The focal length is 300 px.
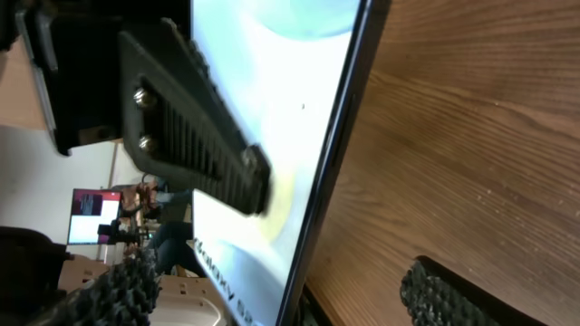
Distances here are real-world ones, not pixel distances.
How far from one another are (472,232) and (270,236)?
274 mm

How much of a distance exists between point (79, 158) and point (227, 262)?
408.0 cm

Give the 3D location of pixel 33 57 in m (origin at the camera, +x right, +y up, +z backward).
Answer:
(-0.094, 0.038, -0.107)

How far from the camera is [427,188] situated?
34.1 centimetres

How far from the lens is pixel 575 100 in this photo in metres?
0.24

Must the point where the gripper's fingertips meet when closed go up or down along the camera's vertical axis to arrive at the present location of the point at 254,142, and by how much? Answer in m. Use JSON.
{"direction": "up", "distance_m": 0.041}

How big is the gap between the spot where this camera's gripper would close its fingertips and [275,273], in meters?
0.01

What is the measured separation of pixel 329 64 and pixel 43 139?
4277mm

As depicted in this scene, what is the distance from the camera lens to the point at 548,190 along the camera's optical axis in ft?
0.81

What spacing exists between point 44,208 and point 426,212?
413.6cm

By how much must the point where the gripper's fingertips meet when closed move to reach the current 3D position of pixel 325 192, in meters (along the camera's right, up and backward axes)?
(0.011, 0.026, 0.014)

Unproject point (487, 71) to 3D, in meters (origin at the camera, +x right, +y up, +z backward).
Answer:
(0.207, 0.093, -0.302)

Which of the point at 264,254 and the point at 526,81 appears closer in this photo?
the point at 264,254

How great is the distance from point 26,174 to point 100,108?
13.860 feet

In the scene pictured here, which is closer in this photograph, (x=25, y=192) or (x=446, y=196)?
(x=446, y=196)

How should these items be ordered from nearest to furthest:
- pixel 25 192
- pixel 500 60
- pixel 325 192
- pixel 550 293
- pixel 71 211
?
1. pixel 325 192
2. pixel 550 293
3. pixel 500 60
4. pixel 71 211
5. pixel 25 192

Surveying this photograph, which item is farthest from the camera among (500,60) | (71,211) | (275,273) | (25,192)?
(25,192)

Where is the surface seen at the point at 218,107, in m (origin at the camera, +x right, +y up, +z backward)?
(-0.023, 0.018, -0.100)

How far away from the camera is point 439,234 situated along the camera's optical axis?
0.32 meters

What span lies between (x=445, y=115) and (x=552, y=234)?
0.15 m

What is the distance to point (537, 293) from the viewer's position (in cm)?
24.4

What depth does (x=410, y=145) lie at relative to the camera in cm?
36.8

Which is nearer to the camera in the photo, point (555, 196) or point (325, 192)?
point (325, 192)

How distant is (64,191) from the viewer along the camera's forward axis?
333.6cm

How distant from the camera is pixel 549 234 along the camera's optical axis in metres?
0.24

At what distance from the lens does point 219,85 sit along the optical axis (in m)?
0.10

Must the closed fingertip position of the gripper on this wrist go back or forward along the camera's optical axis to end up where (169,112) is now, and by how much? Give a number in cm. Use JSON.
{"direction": "forward", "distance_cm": 2.1}
